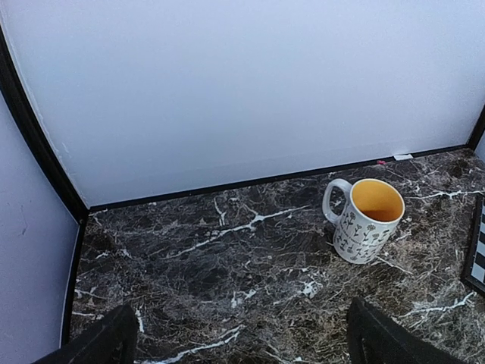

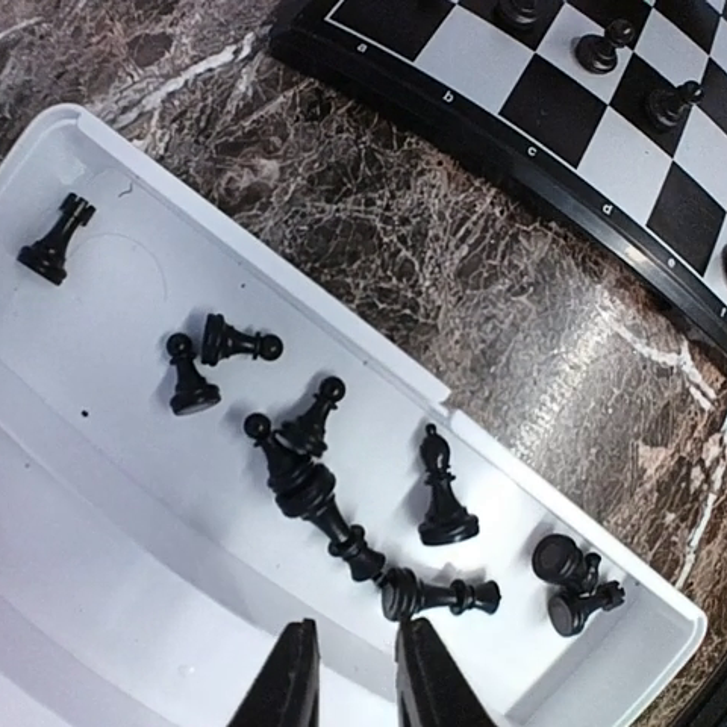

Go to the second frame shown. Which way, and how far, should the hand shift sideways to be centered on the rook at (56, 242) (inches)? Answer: Estimate: 3.7 inches to the left.
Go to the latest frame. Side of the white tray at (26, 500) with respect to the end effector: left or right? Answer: Looks like left.
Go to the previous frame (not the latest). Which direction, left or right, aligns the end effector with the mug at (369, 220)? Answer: That's right.
